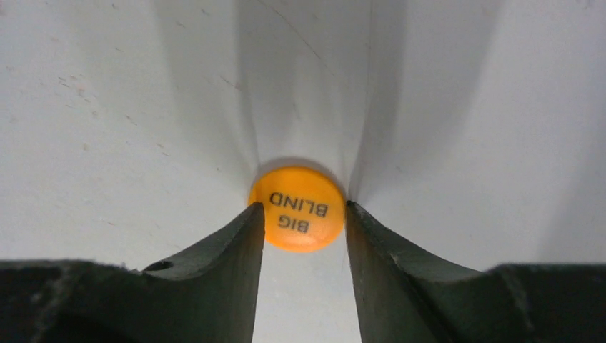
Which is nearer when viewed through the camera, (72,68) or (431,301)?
(431,301)

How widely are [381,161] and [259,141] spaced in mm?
55

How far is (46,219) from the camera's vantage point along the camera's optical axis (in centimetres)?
17.5

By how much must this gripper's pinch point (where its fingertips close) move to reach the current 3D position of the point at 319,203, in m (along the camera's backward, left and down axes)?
(0.006, -0.007, -0.003)

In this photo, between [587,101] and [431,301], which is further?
[587,101]

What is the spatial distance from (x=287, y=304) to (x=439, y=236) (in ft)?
0.32

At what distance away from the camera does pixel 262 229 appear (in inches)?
5.41

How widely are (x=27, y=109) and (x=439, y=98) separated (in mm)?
186

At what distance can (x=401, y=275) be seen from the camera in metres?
0.07

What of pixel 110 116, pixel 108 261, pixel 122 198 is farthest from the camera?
pixel 108 261

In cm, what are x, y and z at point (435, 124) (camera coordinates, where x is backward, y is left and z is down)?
(-12.6, -5.3, -2.0)

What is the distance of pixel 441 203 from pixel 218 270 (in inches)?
4.32

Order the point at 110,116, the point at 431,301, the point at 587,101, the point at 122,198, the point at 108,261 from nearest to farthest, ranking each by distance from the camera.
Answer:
1. the point at 431,301
2. the point at 587,101
3. the point at 110,116
4. the point at 122,198
5. the point at 108,261

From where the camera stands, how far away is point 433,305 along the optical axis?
5.1 cm

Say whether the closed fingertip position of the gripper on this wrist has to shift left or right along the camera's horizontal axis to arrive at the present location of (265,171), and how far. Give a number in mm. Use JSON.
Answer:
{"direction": "left", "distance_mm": 18}

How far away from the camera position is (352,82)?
0.400ft

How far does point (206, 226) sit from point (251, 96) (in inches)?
3.02

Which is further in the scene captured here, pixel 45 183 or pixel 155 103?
pixel 45 183

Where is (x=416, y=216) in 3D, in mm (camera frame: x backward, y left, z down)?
(-147, -53, 21)

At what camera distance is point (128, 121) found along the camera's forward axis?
0.462 feet

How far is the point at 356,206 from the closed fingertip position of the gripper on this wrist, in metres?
0.03

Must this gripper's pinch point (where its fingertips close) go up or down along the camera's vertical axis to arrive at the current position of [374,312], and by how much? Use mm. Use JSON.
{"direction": "down", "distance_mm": 23}

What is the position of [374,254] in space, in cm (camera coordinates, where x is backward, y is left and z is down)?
(-8.8, -2.0, 2.3)

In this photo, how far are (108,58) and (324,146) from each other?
0.10m

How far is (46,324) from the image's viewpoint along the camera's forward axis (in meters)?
0.03

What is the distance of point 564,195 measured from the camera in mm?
133

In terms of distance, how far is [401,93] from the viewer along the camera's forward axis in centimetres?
12.2
